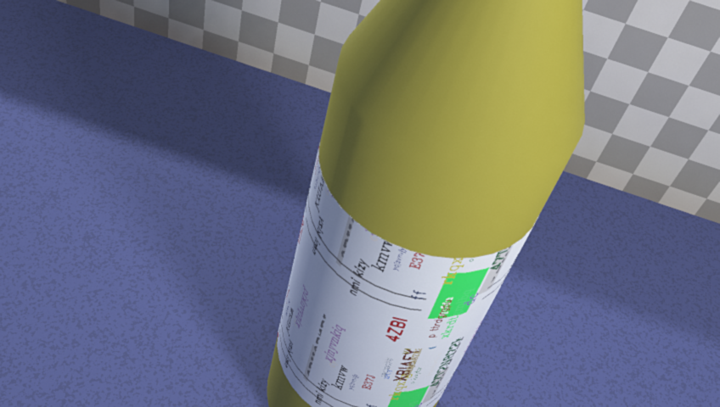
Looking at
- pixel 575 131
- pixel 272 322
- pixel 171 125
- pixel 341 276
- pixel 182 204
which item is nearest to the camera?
pixel 575 131

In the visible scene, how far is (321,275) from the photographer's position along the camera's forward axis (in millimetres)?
273

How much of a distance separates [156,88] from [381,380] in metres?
0.271

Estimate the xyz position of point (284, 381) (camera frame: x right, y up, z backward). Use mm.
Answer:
(-31, -74, -334)

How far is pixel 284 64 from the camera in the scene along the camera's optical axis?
0.552 meters

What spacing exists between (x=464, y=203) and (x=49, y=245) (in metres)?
0.252

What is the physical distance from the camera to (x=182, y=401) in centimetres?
35.6

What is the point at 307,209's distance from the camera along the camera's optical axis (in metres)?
0.276

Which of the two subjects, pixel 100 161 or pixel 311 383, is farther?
pixel 100 161

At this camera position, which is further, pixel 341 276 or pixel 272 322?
pixel 272 322

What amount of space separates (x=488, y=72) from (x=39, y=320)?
25.8 centimetres

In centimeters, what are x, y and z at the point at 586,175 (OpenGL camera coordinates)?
(15.3, 1.9, -54.7)

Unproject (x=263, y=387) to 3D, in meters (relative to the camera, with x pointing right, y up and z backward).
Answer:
(-0.044, -0.084, -0.369)

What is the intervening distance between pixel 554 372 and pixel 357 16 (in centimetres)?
24.9

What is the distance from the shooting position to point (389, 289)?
256 millimetres

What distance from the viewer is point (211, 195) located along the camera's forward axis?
0.441m

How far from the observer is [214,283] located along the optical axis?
0.402 metres

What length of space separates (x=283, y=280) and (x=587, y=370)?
0.531 ft

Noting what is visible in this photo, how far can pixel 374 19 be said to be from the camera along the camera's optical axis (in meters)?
0.226

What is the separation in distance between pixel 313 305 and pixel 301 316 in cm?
1.4

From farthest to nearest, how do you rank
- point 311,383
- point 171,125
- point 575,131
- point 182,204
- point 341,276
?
point 171,125, point 182,204, point 311,383, point 341,276, point 575,131

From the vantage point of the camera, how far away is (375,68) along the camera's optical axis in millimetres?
219
